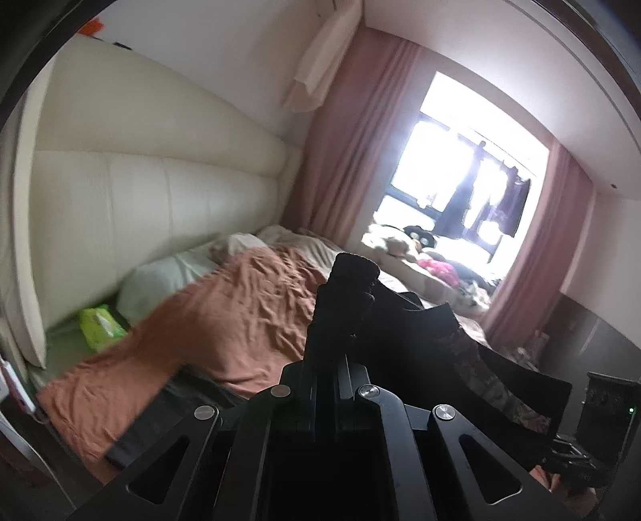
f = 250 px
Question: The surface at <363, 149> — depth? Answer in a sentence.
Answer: From the viewpoint of this photo, the surface at <363, 149> is 1.51 meters away.

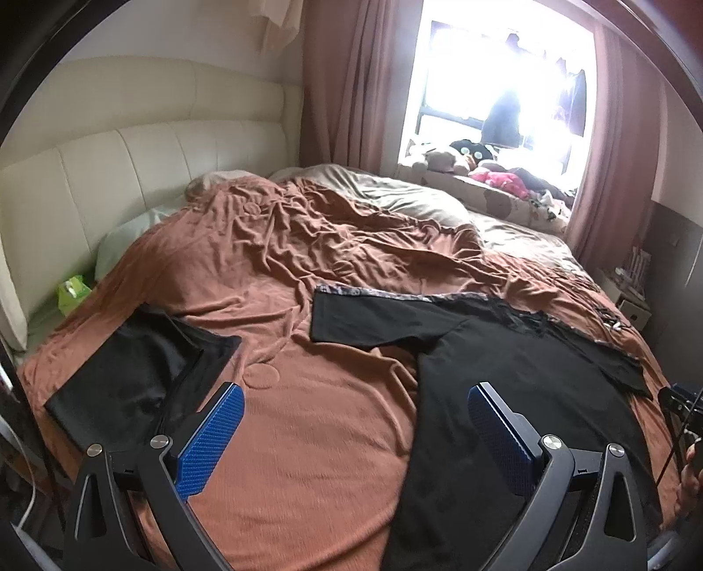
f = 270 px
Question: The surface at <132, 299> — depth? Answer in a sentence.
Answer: From the viewpoint of this photo, the surface at <132, 299> is 0.40 meters away.

